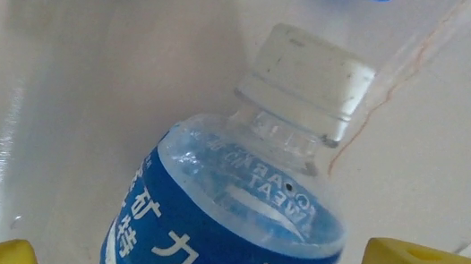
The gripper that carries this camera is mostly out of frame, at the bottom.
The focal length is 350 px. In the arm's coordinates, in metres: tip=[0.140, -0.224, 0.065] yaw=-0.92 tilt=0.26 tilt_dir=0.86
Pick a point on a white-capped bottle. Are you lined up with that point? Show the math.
White-capped bottle: at (228, 252)
Spot straight below the gripper: (198, 257)
Error right in the picture ≈ 0.007 m
Error up in the picture ≈ 0.009 m
Picture right, in the arm's axes = (cos(yaw), sin(yaw)) = (cos(-0.92), sin(-0.92)) = (0.606, -0.796)
Picture up, in the arm's axes = (-sin(yaw), cos(yaw)) = (0.796, 0.606)
Move = error right × picture right + error up × picture up = 0.007 × (0.606, -0.796) + 0.009 × (0.796, 0.606) = (0.011, 0.000) m
Target = tip + move = (0.140, -0.224) + (0.011, 0.000) = (0.151, -0.224) m
Distance to move = √(0.011² + 0.000²) = 0.011 m
Lined up (within 0.02 m)? 0.011 < 0.02, so yes
